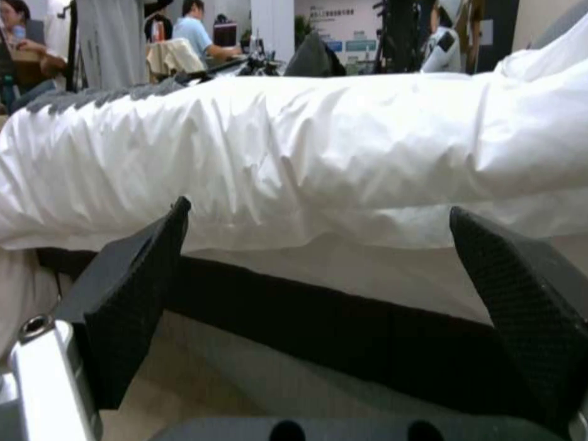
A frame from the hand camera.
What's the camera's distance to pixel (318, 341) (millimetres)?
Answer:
549 millimetres.
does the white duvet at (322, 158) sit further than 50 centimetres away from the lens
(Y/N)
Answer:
N.
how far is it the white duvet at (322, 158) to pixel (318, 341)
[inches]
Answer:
11 inches.
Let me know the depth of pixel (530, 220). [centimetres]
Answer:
31 centimetres.
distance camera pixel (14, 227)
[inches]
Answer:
28 inches.
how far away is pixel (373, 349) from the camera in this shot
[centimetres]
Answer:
50 centimetres.
